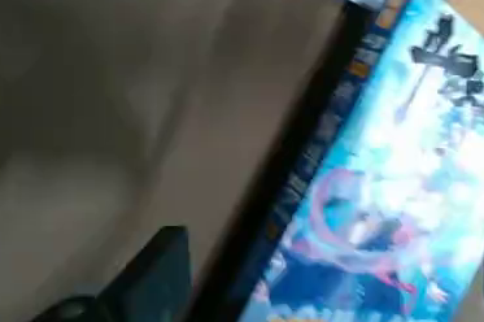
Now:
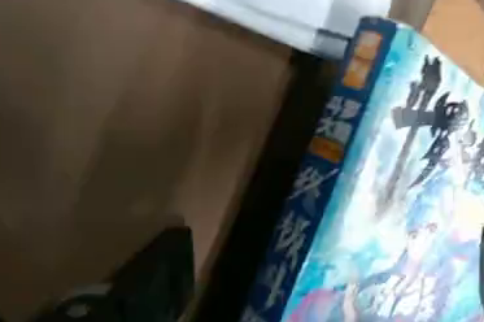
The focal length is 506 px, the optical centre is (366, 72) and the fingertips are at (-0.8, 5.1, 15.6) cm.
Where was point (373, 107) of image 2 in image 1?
[394, 42]
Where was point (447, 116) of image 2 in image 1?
[458, 63]
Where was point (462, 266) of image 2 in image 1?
[464, 193]
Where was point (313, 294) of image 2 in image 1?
[339, 169]
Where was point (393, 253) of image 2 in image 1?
[405, 161]
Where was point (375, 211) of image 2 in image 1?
[392, 123]
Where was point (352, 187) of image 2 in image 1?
[375, 99]
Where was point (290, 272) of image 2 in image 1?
[324, 151]
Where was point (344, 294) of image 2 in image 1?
[363, 179]
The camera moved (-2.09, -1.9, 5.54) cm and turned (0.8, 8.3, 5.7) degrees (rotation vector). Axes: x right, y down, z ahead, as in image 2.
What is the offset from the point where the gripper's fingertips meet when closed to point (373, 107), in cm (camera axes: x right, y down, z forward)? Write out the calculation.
Match in image 1: (394, 42)
Lens distortion: small
Corrected for the turn = (394, 42) rotated by (-0.8, -8.3, -5.7) degrees = (318, 50)
Disparity in y = 50 - 107 = -57 px
Pixels from centre = 50 - 72 = -22 px
Depth = (focal length * move down - pixels from centre * move ahead) / disparity = (506 * (-1.9) - (-22) * 5.54) / (-57) = (-961.4 - (-121.88)) / (-57) = -839.52 / (-57) = 14.7 cm
Right of the camera = (x - centre x) * depth / focal length = (373 - 366) * 14.7 / 506 = 0.2 cm
Down from the camera = (y - centre y) * depth / focal length = (107 - 72) * 14.7 / 506 = 1.0 cm
Offset = (right, down, depth) - fingertips = (0.2, 1.0, 14.7) - (-0.8, 5.1, 15.6) = (1.0, -4.1, -0.9) cm
Between the fingers? no
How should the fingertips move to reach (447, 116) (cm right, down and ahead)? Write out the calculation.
Match in image 1: (458, 63)
Lens distortion: small
Corrected for the turn = (458, 63) rotated by (-0.8, -8.3, -5.7) degrees = (383, 65)
Disparity in x = 383 - 447 = -64 px
Pixels from centre = 383 - 366 = 17 px
Depth = (focal length * move right - pixels from centre * move ahead) / disparity = (506 * (-2.09) - 17 * 5.54) / (-64) = (-1057.54 - 94.18) / (-64) = -1151.72 / (-64) = 18.0 cm
Right of the camera = (x - centre x) * depth / focal length = (447 - 366) * 18.0 / 506 = 2.9 cm
Down from the camera = (y - centre y) * depth / focal length = (116 - 72) * 18.0 / 506 = 1.6 cm
Offset = (right, down, depth) - fingertips = (2.9, 1.6, 18.0) - (-0.8, 5.1, 15.6) = (3.7, -3.5, 2.4) cm
Between the fingers? no
